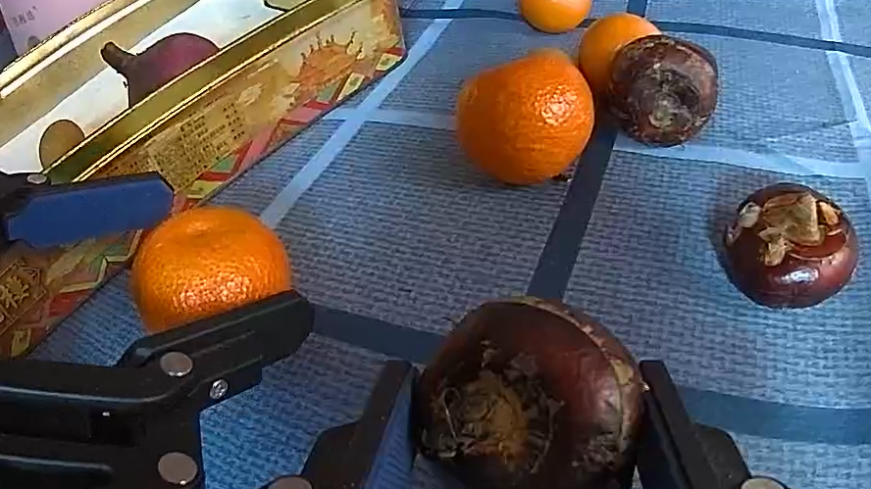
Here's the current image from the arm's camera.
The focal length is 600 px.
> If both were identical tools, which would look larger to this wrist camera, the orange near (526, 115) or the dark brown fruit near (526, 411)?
the dark brown fruit
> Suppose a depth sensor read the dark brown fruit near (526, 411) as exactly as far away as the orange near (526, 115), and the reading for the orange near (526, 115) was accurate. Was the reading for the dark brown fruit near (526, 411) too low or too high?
too high
